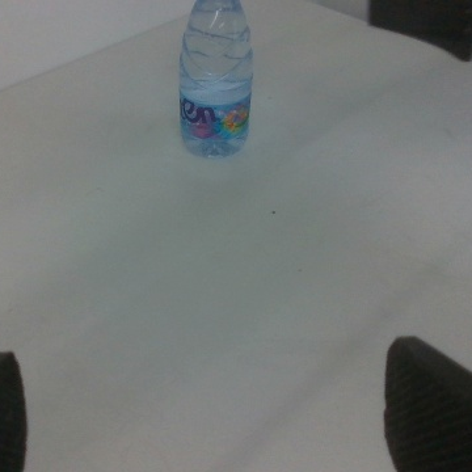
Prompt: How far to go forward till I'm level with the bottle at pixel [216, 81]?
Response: That'd be 41.5 centimetres.

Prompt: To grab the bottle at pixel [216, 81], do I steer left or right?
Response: The answer is right.

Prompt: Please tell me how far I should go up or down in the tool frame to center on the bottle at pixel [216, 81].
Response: 1.4 centimetres up in the tool frame.

